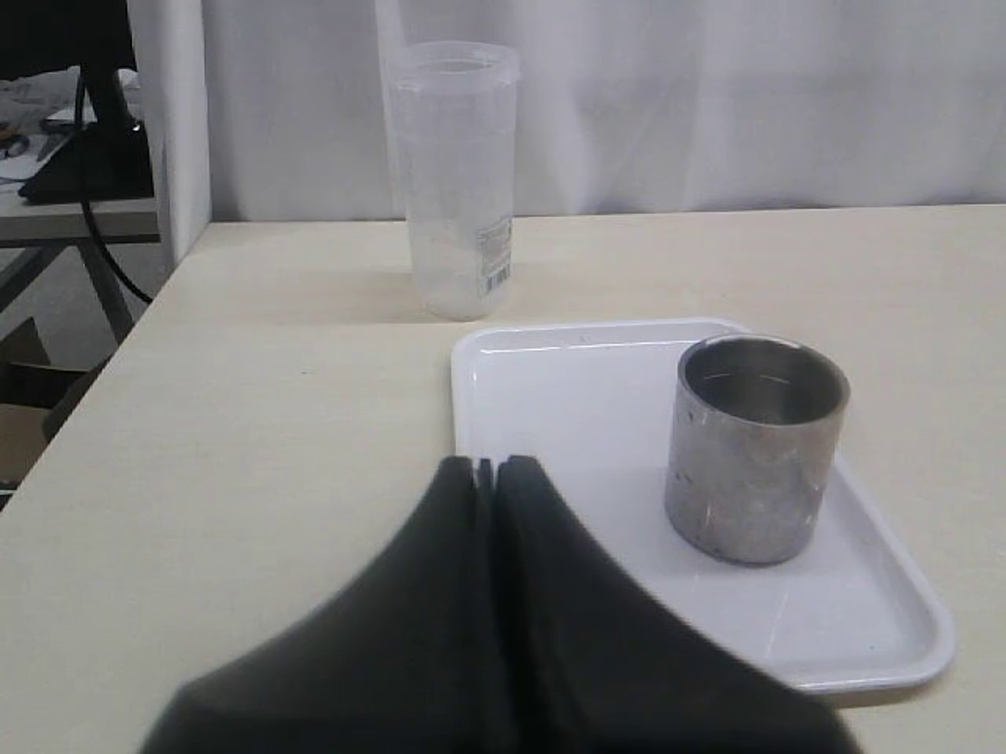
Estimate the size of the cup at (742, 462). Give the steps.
True size ≈ 10.2 cm
Opposite edges: (719, 556), (774, 338)
Size in the image = √((774 − 719)² + (556 − 338)²) = 225 px
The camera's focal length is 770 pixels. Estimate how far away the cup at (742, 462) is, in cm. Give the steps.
Distance from the camera = focal length × true size ÷ size in the image = 770 × 10.2 ÷ 225 = 34.9 cm
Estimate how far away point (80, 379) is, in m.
1.391
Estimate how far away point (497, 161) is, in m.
0.482
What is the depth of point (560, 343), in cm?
49.7
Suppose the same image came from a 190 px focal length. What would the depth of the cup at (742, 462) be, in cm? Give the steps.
Distance from the camera = focal length × true size ÷ size in the image = 190 × 10.2 ÷ 225 = 8.6 cm
